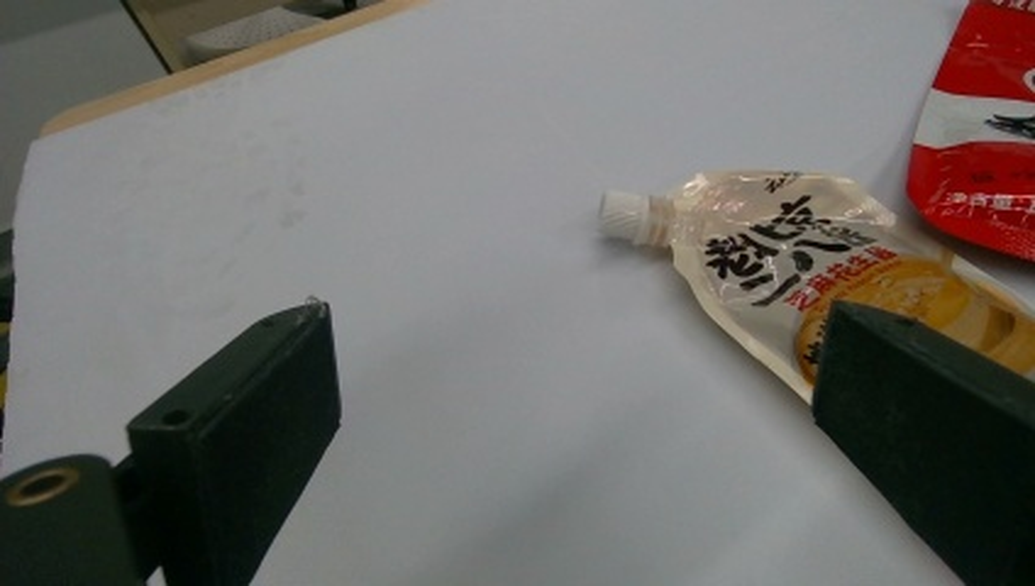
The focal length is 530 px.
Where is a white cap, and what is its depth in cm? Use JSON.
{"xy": [623, 206], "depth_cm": 19.9}
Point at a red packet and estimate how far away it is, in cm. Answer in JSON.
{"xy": [972, 164], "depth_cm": 19.8}
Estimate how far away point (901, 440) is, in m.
0.076
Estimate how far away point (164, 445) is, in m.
0.058
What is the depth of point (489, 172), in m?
0.256
